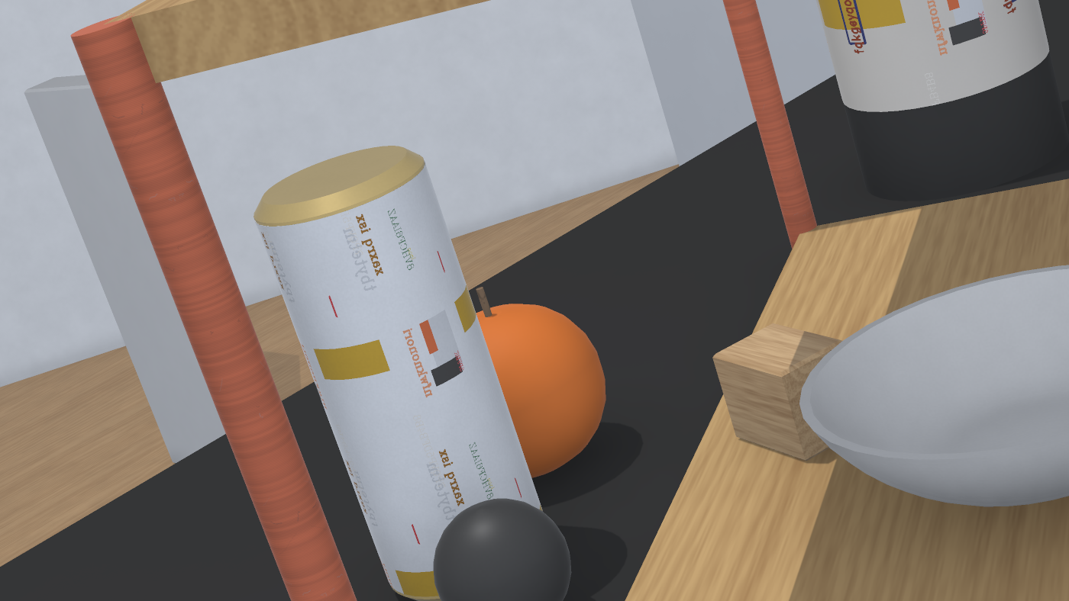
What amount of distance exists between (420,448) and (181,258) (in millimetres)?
225

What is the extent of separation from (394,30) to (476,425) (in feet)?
11.325

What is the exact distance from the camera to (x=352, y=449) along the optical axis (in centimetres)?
58.7

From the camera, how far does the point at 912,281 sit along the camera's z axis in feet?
2.285

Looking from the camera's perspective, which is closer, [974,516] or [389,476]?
[974,516]

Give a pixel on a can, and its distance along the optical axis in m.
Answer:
[393, 351], 0.568 m

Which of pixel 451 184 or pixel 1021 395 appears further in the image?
pixel 451 184

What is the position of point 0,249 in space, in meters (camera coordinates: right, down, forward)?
(-1.098, -0.104, 4.023)

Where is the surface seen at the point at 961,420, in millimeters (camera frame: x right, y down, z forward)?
(125, 35, 571)

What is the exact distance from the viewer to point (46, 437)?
3697 mm

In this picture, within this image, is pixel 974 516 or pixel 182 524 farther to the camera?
pixel 182 524

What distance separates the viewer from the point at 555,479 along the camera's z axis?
0.662 metres

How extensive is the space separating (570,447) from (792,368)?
0.331 ft

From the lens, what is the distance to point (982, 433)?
559mm

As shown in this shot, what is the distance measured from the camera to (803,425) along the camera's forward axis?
0.583m

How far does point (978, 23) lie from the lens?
30.73 inches

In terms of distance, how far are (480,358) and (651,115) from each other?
3.530 metres

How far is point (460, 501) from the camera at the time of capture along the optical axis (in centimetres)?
58.5
